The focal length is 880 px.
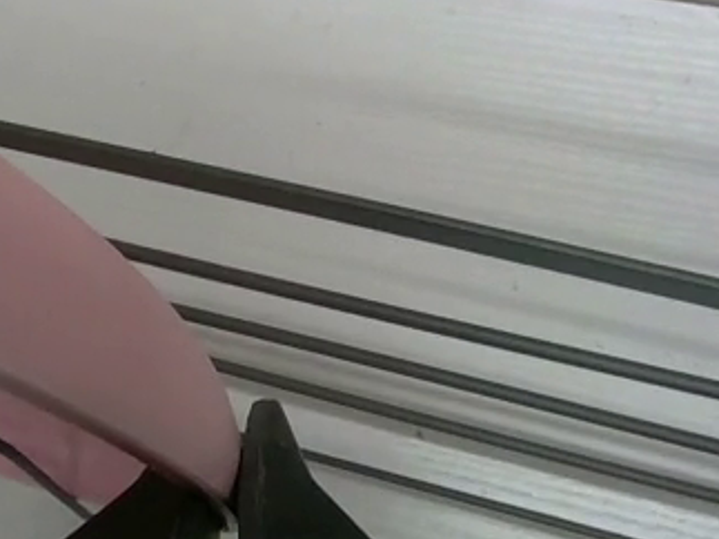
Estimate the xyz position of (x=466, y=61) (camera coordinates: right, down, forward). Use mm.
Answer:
(31, -62, 269)

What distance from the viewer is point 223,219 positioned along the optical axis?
259 mm

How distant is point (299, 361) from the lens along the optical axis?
0.247 m

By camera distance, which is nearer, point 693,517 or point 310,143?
point 693,517

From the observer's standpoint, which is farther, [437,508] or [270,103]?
[270,103]

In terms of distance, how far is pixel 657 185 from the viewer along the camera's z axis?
0.258 m

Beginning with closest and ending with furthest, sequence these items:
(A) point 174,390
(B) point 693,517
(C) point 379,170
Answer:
(A) point 174,390, (B) point 693,517, (C) point 379,170

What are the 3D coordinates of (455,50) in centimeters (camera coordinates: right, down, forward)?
(2.8, -6.5, 27.0)

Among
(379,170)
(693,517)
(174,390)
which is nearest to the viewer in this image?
(174,390)

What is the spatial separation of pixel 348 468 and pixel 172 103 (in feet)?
0.401

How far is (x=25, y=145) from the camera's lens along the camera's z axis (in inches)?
10.50

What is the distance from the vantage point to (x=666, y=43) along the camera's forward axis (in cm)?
26.8

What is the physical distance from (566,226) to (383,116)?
6.2cm

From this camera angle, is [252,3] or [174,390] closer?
[174,390]

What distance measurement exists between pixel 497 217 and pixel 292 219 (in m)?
0.059

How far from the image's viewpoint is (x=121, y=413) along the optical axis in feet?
0.299

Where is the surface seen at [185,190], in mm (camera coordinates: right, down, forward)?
(-52, -24, 261)

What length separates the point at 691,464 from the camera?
0.780ft

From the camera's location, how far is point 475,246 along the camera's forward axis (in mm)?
254

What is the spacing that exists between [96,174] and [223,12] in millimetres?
65

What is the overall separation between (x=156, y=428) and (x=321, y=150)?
0.176m

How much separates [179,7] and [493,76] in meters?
0.100

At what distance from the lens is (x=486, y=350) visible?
0.809ft
